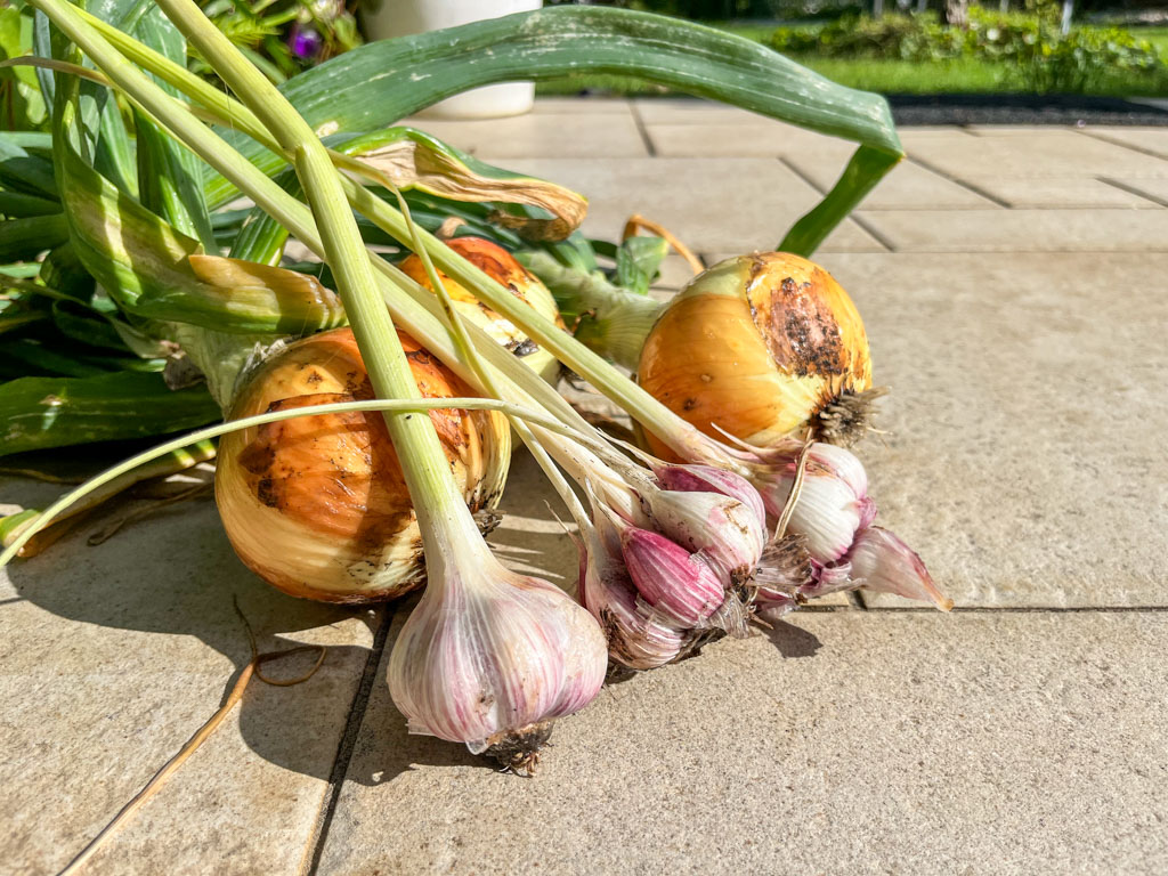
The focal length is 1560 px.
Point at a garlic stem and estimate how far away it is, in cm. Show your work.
Position in the image: (399, 228)
Edges: (38, 0), (738, 468)
Size in pixels = √((738 - 38)² + (468 - 0)²) = 842 px
Physical size ≈ 24.7 cm
Distance = focal length × physical size / size in pixels = 1560 × 24.7 / 842 = 45.8 cm
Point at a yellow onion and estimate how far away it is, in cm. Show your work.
Position in the image: (341, 473)
Edges: (229, 536), (475, 394)
Size in pixels = √((475 - 229)² + (536 - 394)²) = 284 px
Physical size ≈ 7.9 cm
Distance = focal length × physical size / size in pixels = 1560 × 7.9 / 284 = 43.4 cm
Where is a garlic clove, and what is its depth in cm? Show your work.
Position in the image: (627, 617)
Edges: (587, 556), (664, 665)
Size in pixels = √((664 - 587)² + (665 - 556)²) = 133 px
Physical size ≈ 3.5 cm
Distance = focal length × physical size / size in pixels = 1560 × 3.5 / 133 = 41.1 cm
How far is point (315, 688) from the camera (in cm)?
44.2
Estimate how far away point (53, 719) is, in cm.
42.9
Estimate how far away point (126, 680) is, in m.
0.444
